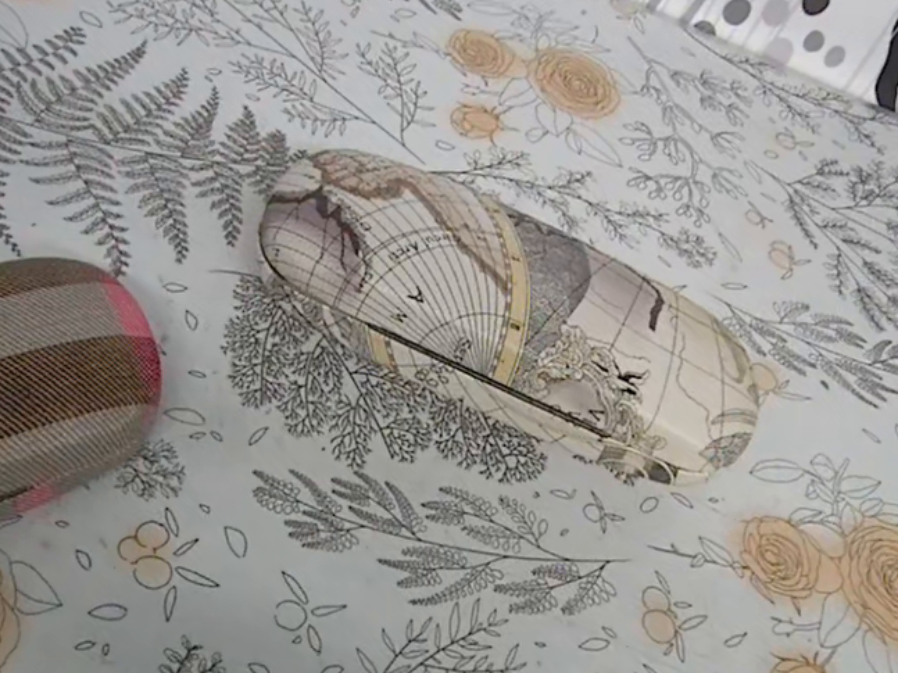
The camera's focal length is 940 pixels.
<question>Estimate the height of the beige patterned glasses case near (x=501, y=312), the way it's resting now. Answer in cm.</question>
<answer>Its top is 4.0 centimetres up.</answer>
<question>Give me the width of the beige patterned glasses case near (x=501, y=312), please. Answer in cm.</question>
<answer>5.8 centimetres or so.</answer>
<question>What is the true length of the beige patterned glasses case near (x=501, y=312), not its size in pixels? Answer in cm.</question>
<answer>15.5 centimetres or so.</answer>
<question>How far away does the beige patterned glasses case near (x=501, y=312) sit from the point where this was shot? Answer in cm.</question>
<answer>The camera is 26.3 centimetres from the beige patterned glasses case near (x=501, y=312).</answer>
